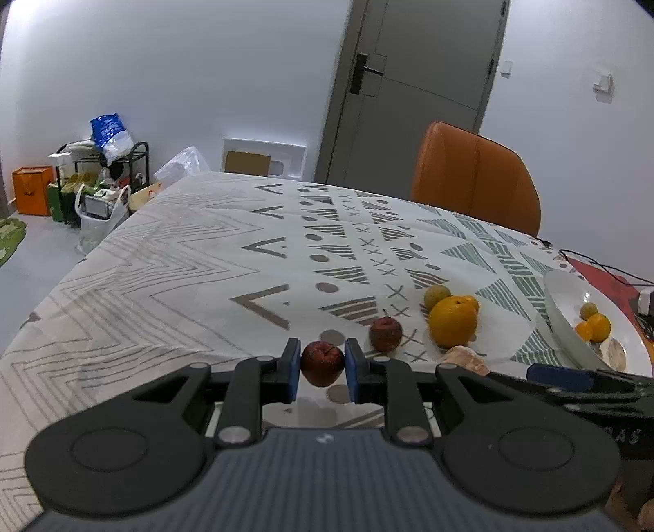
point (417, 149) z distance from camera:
160.3 centimeters
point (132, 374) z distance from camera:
15.1 centimeters
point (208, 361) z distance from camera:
17.4 centimeters
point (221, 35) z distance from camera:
117.5 centimeters
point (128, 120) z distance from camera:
135.6 centimeters
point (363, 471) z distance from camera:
4.9 centimeters
